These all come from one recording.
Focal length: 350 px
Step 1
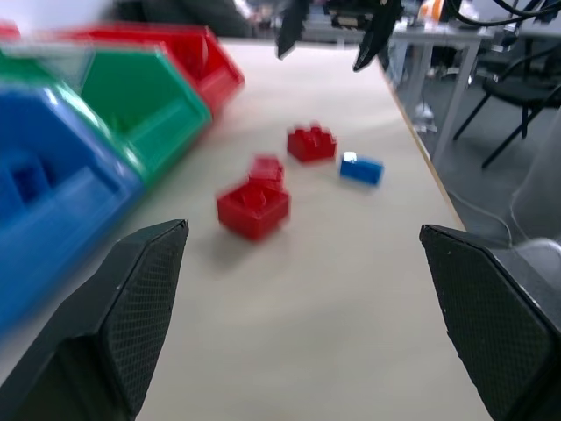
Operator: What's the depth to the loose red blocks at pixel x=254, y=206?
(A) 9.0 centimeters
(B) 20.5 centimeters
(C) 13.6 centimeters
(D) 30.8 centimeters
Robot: (B)
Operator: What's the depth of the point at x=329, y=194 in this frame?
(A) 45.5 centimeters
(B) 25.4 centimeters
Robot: (B)
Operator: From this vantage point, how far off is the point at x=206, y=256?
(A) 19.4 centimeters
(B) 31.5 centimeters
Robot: (A)
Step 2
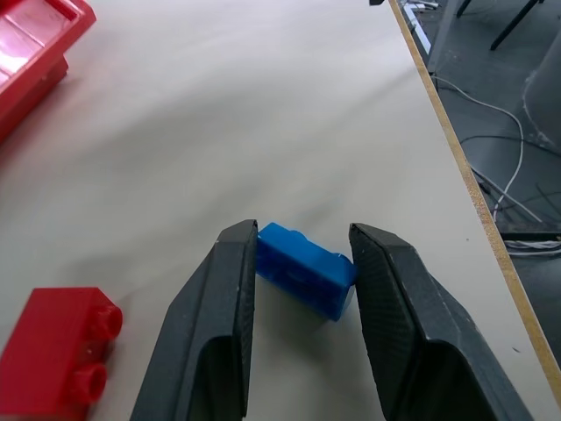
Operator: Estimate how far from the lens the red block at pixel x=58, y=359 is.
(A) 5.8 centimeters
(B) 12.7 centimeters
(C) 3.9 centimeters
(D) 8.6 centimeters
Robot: (D)
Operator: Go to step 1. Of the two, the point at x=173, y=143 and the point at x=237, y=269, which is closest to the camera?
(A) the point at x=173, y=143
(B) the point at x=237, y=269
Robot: (B)
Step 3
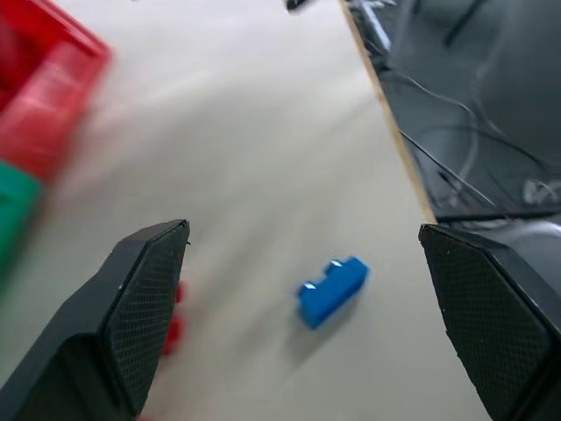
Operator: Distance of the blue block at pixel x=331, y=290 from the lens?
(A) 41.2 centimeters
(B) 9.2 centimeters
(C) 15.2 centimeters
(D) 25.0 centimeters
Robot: (C)
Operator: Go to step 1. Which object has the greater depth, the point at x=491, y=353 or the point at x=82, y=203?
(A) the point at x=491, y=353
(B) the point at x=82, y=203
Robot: (B)
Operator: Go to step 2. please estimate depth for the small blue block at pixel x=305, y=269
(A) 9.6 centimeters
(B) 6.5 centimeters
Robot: (A)
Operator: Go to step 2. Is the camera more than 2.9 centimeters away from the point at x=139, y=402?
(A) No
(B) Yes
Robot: (B)
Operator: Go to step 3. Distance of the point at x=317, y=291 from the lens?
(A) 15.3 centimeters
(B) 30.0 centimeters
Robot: (A)
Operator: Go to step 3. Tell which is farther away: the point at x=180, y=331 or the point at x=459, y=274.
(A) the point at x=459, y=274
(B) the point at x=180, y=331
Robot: (B)
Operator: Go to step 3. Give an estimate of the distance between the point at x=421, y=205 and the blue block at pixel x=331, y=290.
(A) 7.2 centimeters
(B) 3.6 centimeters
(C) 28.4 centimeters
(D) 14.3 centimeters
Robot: (A)
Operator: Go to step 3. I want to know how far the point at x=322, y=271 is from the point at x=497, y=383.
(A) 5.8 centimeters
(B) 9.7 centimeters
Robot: (B)
